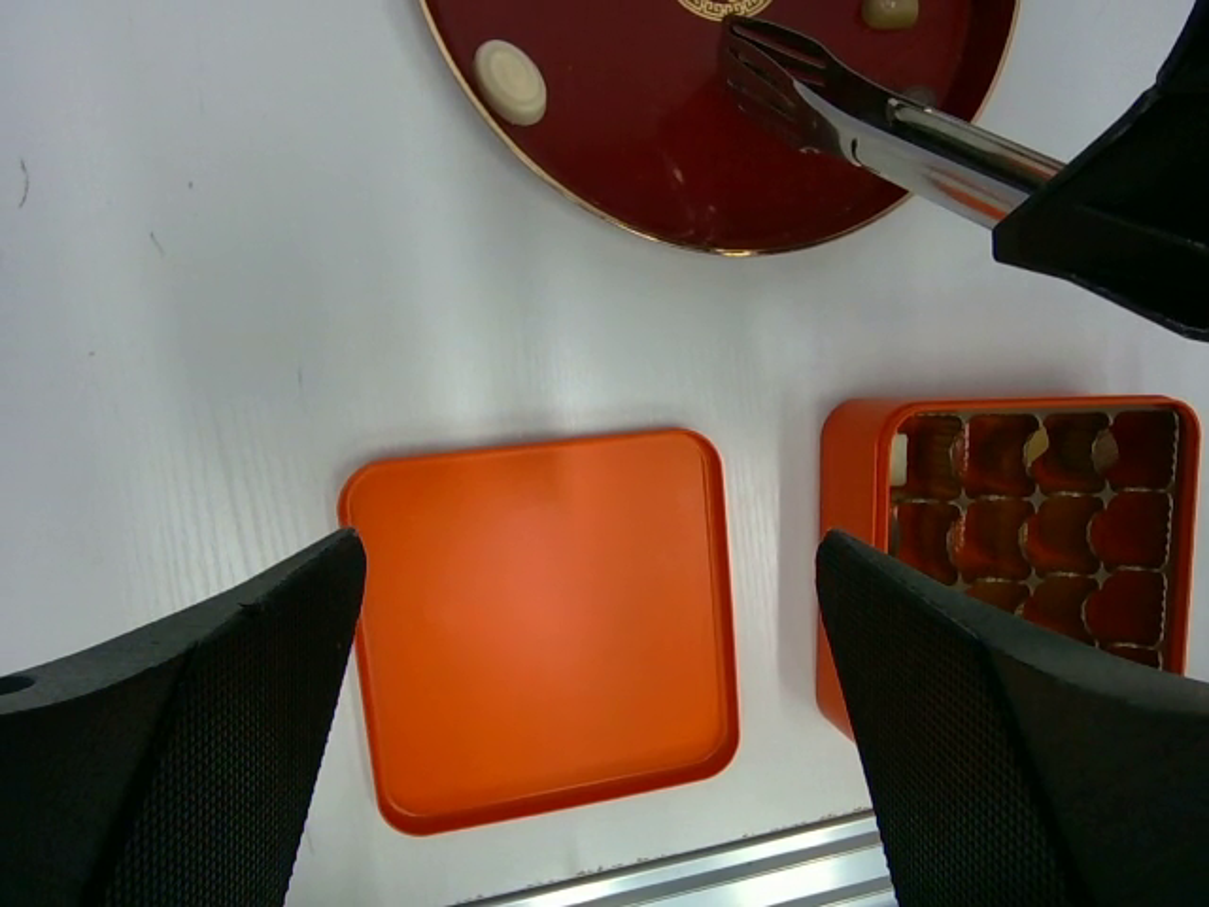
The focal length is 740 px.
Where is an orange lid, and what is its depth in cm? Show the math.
Pixel: (548, 637)
Endpoints: (525, 446), (567, 805)
Apparent span = √((567 − 525)² + (805 − 446)²) = 361 px
True span ≈ 18.6 cm
Distance from the camera = focal length × true span ÷ apparent span = 740 × 18.6 ÷ 361 = 38.1 cm
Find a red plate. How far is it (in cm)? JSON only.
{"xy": [645, 140], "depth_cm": 35.4}
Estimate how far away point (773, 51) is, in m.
0.292
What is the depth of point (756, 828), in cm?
40.9
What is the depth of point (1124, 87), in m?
0.412
